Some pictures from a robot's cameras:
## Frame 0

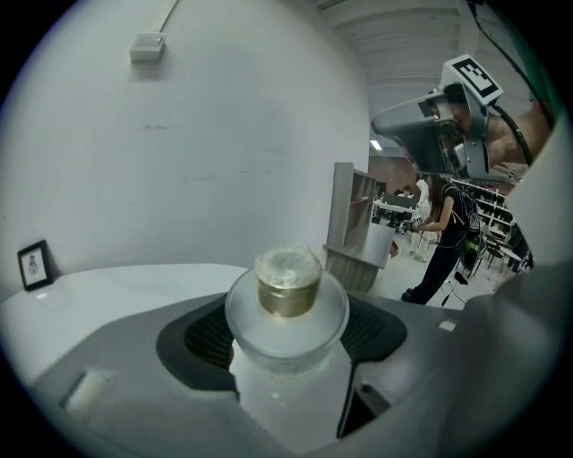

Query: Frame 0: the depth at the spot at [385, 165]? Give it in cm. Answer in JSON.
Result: {"value_cm": 428.2}
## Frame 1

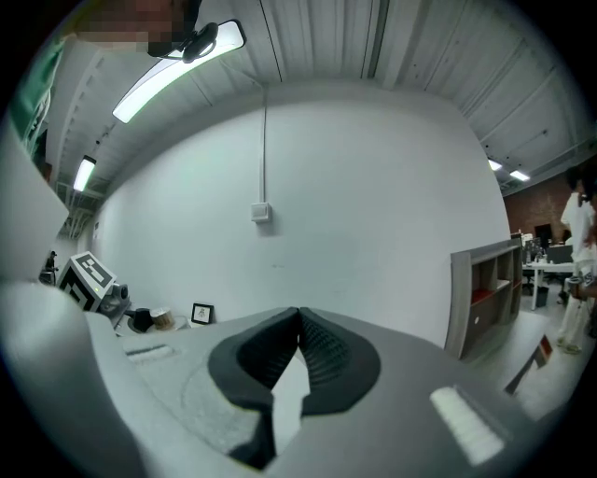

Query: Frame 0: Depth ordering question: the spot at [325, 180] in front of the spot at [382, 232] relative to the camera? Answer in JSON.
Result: {"value": true}
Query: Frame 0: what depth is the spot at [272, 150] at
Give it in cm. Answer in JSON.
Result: {"value_cm": 49.7}
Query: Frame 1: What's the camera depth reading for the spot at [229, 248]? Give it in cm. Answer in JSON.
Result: {"value_cm": 70.7}
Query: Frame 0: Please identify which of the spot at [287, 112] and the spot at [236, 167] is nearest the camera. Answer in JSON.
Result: {"value": "spot at [236, 167]"}
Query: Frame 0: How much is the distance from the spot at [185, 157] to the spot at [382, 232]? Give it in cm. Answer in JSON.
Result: {"value_cm": 167.4}
